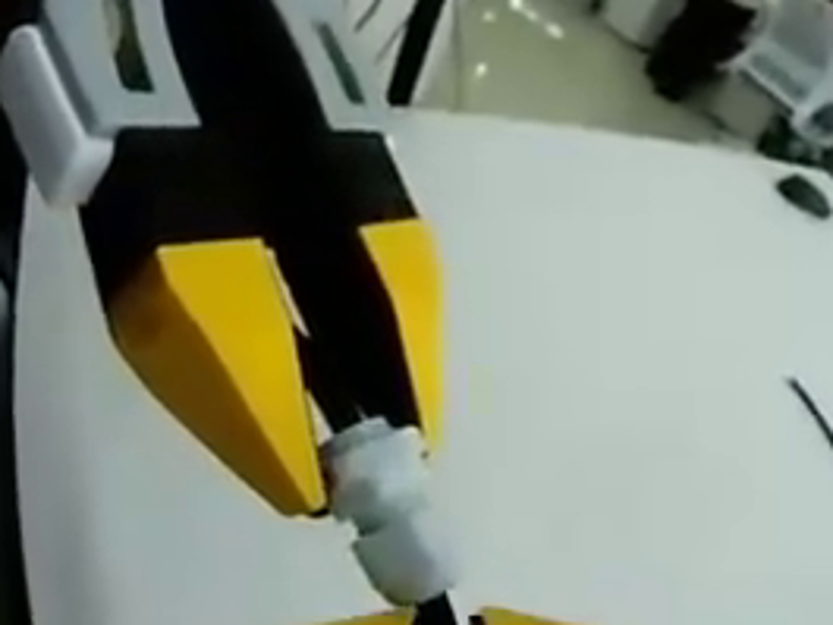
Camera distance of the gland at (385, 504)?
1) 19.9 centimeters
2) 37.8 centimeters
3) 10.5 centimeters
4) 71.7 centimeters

3) 10.5 centimeters

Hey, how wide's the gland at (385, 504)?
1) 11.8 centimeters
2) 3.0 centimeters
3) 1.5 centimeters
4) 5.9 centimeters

3) 1.5 centimeters

